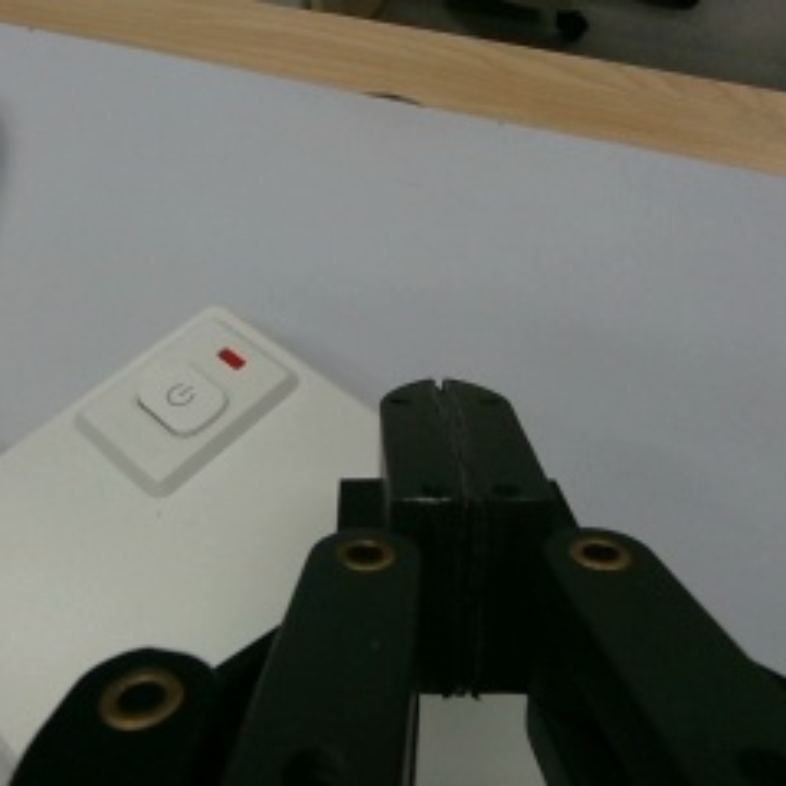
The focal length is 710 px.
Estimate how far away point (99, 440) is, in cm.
14.0
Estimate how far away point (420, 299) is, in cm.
19.8
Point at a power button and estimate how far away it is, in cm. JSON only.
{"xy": [185, 401], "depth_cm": 14.4}
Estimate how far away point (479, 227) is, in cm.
21.7
